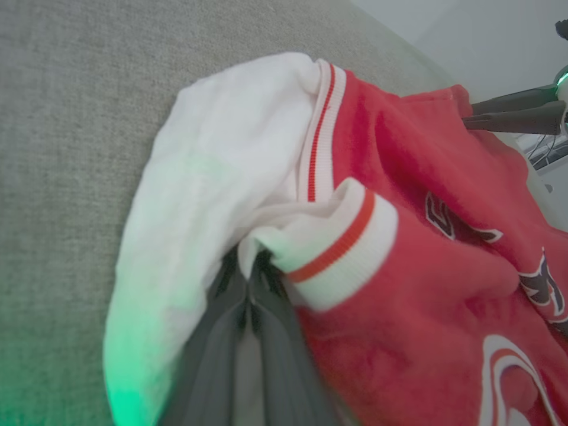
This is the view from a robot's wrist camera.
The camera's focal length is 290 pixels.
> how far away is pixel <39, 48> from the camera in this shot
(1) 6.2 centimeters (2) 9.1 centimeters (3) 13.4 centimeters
(2) 9.1 centimeters
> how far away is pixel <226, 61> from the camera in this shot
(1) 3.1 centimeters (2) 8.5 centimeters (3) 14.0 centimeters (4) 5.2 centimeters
(3) 14.0 centimeters
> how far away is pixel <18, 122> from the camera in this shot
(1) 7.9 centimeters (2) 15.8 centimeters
(1) 7.9 centimeters
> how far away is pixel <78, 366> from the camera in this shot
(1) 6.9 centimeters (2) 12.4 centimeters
(1) 6.9 centimeters
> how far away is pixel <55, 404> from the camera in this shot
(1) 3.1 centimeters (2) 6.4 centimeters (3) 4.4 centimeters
(2) 6.4 centimeters
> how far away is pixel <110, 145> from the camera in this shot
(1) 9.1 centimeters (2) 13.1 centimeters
(1) 9.1 centimeters
